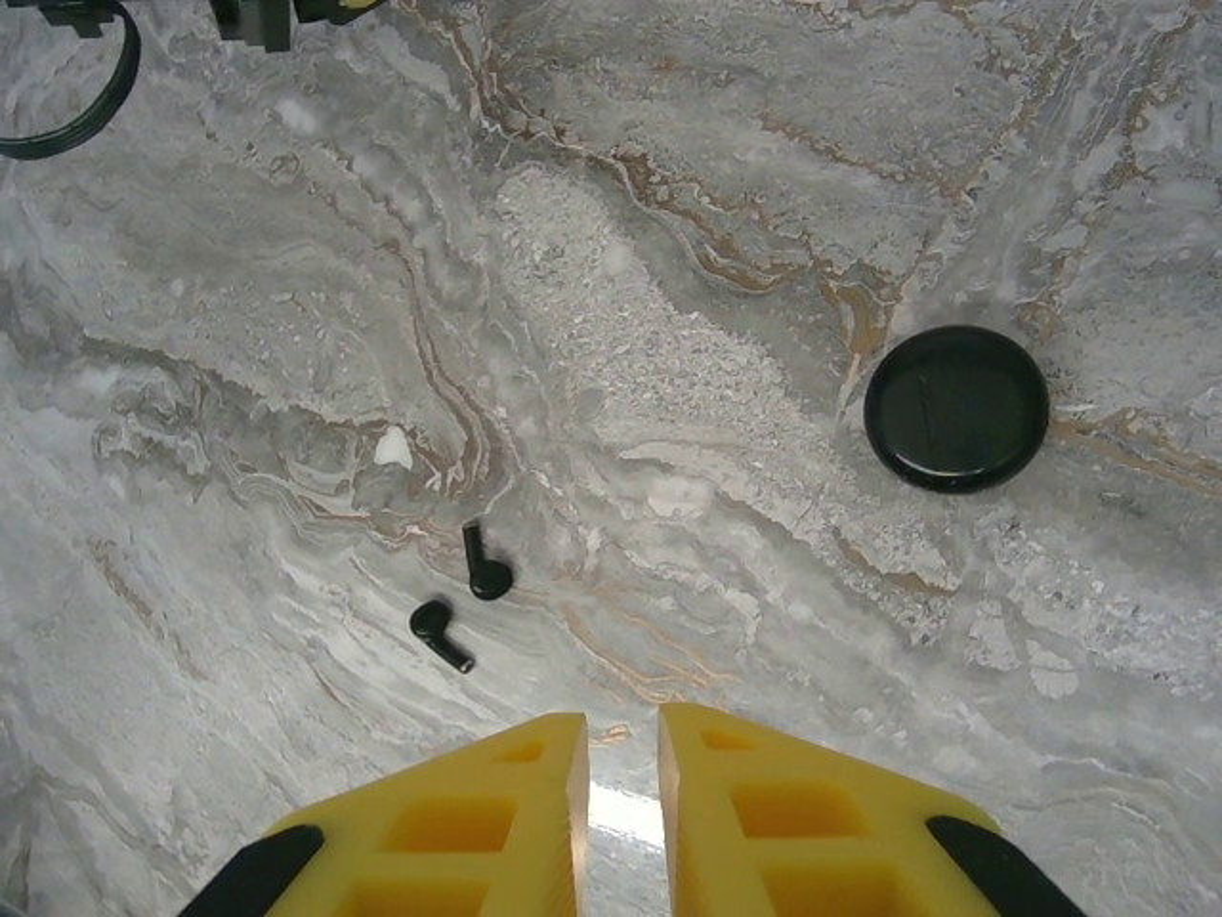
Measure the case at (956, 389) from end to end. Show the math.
Real size ≈ 4.8 cm
Edge pixels: (956, 325), (956, 491)
Size in the image = 491 − 325 = 166 px
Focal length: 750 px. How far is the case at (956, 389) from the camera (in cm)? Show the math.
Depth = focal length × real size ÷ size in the image = 750 × 4.8 ÷ 166 = 21.7 cm
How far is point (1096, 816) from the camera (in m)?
0.205
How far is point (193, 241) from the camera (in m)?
0.394
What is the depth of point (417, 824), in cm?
7.0
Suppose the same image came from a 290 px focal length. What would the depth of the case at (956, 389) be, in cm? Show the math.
Depth = focal length × real size ÷ size in the image = 290 × 4.8 ÷ 166 = 8.4 cm
